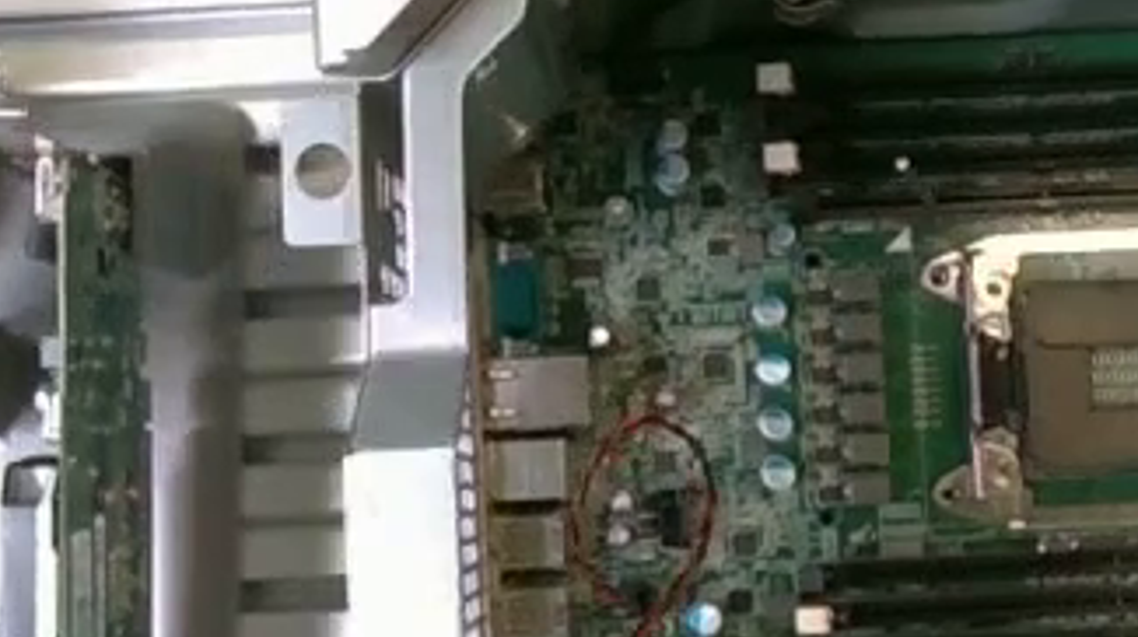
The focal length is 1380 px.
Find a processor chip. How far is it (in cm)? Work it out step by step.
Location: (1125, 362)
Edge pixels: (1122, 281), (1129, 470)
Apparent size = sqrt((1129 - 1122)^2 + (470 - 281)^2) = 189 px
Actual size ≈ 4.9 cm
Distance = focal length * actual size / apparent size = 1380 * 4.9 / 189 = 35.8 cm
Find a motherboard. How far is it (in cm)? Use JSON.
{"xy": [1048, 565], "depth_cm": 35.5}
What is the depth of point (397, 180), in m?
0.227
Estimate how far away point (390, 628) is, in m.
0.205
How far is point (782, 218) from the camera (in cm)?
36.1
